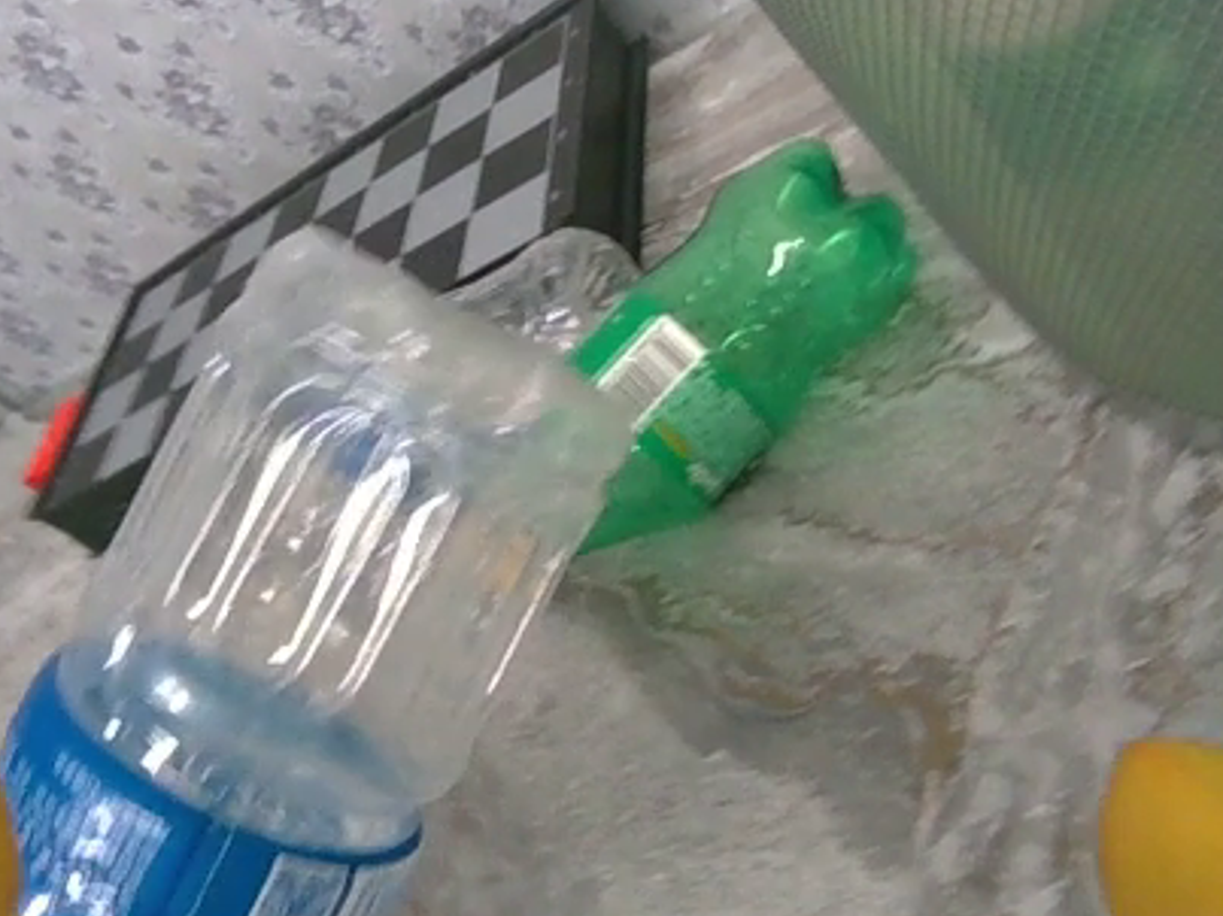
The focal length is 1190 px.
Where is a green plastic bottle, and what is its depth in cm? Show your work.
Location: (793, 271)
Edge pixels: (639, 283), (790, 423)
Size in the image = sqrt((790 - 639)^2 + (423 - 283)^2) = 206 px
Physical size: about 5.9 cm
Distance from the camera = focal length * physical size / size in the image = 1190 * 5.9 / 206 = 34.1 cm
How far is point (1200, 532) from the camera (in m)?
0.26
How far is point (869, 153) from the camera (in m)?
0.41
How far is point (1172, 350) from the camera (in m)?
0.24
